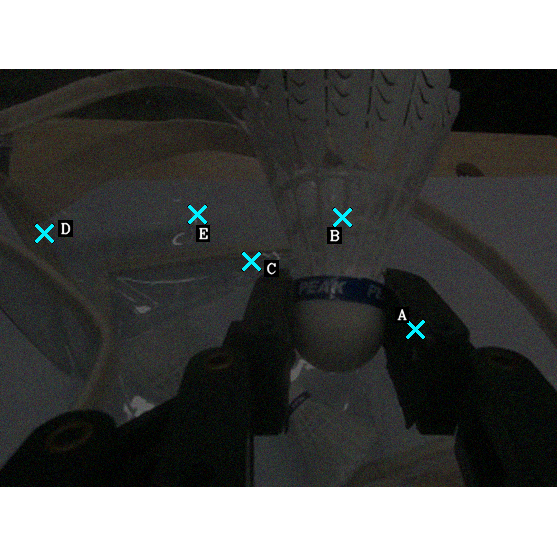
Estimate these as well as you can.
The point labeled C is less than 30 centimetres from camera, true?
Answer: no
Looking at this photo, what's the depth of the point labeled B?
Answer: ~8.4 centimetres
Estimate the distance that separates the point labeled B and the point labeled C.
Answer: ~27.2 centimetres
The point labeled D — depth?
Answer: ~23.1 centimetres
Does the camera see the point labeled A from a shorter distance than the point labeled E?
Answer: yes
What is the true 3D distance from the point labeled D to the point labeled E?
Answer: ~15.2 centimetres
